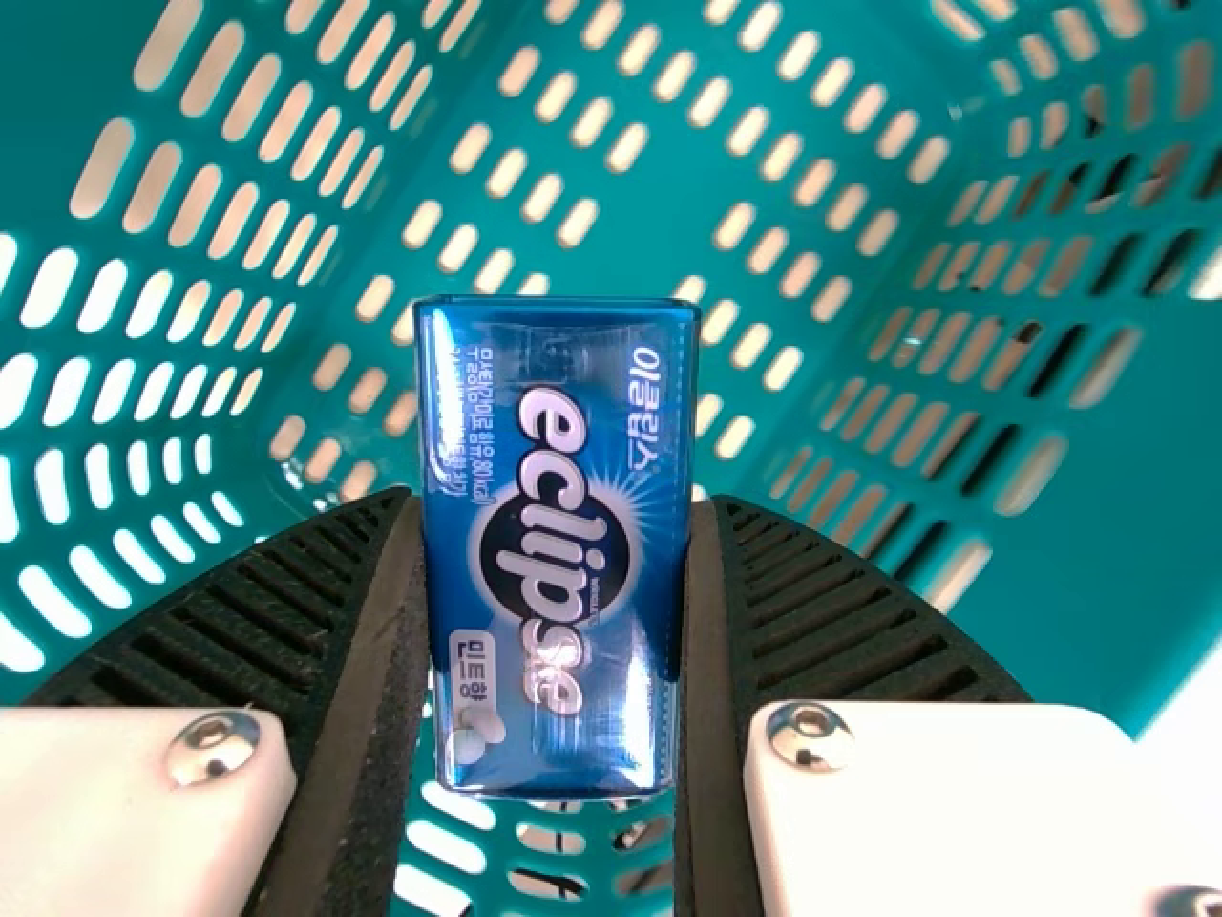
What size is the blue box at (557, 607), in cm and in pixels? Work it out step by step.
Real span ≈ 7.7 cm
Opposite edges: (557, 298), (557, 797)
Span in pixels = 797 - 298 = 499 px
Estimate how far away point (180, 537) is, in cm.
26.7
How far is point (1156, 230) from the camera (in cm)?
20.5
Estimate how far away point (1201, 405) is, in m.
0.163
